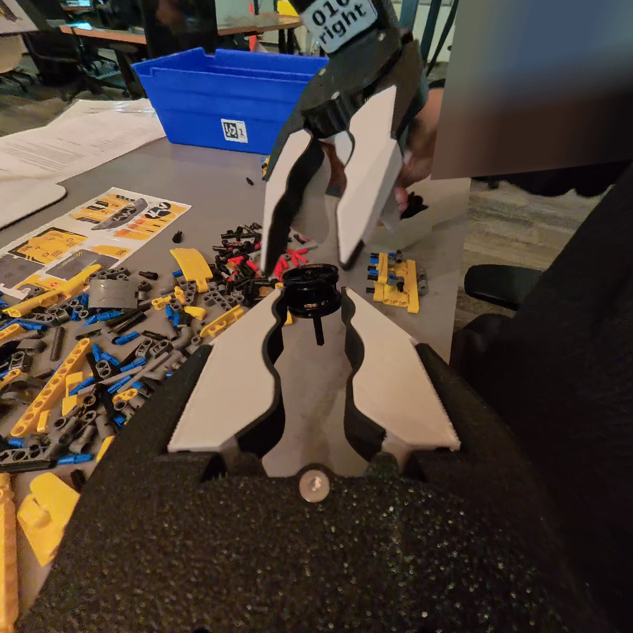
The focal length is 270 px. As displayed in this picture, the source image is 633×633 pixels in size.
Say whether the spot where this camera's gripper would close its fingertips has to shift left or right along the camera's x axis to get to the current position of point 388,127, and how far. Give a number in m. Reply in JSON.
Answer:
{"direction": "right", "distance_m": 0.035}

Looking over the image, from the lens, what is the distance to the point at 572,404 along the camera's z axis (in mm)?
161

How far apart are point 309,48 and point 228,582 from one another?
19.084 ft

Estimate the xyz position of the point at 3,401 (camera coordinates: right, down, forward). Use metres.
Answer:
(-0.205, 0.056, 0.174)

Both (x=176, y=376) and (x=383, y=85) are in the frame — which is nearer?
(x=176, y=376)

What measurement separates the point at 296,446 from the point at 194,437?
11.9cm

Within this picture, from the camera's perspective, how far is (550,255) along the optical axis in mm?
1506

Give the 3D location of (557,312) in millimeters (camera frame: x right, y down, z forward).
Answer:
(164, -3, 180)

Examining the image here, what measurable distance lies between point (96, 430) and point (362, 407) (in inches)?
7.46

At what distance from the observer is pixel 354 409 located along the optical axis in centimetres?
7.2

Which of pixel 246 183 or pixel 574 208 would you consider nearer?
pixel 246 183

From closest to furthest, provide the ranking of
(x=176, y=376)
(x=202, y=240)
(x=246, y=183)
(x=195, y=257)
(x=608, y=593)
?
(x=176, y=376)
(x=608, y=593)
(x=195, y=257)
(x=202, y=240)
(x=246, y=183)

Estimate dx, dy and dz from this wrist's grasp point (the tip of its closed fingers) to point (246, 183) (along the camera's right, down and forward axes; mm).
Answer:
(-103, -181, 238)

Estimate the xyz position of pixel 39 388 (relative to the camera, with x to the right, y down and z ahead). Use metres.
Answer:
(-0.193, 0.050, 0.185)

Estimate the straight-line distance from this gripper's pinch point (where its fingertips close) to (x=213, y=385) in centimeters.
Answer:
8.8

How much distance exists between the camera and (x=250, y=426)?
0.219ft

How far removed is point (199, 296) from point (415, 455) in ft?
0.766

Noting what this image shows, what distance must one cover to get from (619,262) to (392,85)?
0.525 feet

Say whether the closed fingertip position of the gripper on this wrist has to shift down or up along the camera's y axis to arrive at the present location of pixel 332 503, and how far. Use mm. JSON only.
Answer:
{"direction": "down", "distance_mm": 50}

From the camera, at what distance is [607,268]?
155 millimetres

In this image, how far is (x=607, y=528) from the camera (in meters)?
0.128

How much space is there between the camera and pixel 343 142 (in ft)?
0.574

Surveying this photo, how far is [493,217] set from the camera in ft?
5.726

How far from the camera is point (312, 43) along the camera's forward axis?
402.2 cm

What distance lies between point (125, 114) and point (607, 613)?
886 millimetres

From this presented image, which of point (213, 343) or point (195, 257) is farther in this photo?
point (195, 257)

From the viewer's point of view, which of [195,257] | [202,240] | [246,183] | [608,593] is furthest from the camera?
[246,183]
